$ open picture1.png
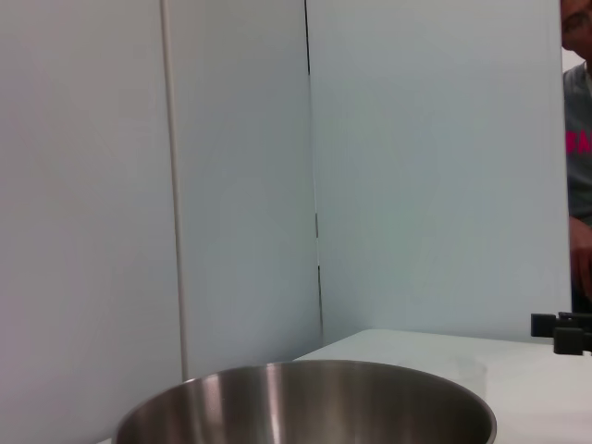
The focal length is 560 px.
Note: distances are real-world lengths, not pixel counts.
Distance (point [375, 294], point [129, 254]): 47.9 centimeters
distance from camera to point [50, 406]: 49.2 centimeters
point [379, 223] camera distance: 92.1 centimeters
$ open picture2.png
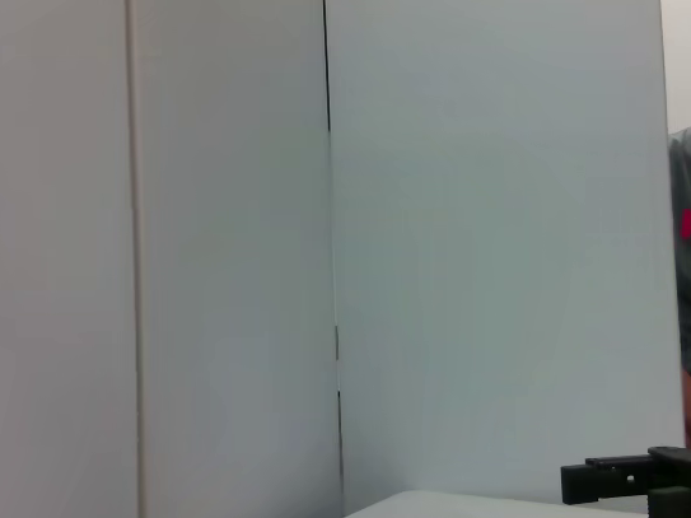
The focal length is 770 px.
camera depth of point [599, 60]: 85.8 centimeters
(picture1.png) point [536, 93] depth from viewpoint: 81.0 centimeters
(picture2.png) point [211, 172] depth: 72.0 centimeters
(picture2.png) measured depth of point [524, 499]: 85.2 centimeters
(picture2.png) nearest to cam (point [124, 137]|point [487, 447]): point [124, 137]
